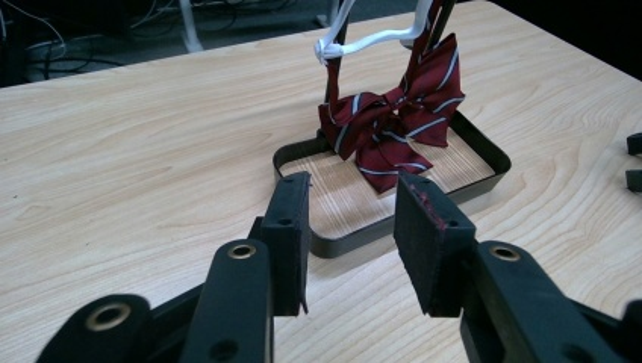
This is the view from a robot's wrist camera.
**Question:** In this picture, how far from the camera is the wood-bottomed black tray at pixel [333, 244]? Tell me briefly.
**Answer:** Close to 22.9 cm.

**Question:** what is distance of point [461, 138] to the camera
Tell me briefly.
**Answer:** Maybe 33.6 cm.

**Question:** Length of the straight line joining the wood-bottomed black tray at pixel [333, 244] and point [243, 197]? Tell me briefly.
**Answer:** Best guess: 9.3 cm.

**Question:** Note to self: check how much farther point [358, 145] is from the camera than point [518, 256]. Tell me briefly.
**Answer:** 22.2 cm.

